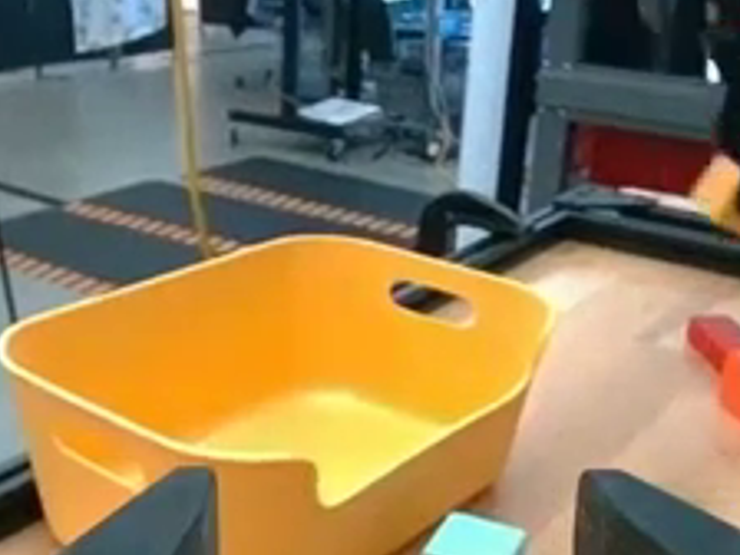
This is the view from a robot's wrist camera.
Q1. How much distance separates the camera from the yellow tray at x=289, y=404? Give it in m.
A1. ~0.512 meters

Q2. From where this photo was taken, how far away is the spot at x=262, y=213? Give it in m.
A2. ~3.698 meters

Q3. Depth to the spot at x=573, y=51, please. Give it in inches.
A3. ~98.1 inches

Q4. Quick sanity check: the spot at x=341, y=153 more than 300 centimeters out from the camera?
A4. yes

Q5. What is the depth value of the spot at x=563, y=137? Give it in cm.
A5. ~264.9 centimeters

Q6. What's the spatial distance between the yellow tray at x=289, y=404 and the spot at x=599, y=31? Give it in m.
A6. ~2.146 meters

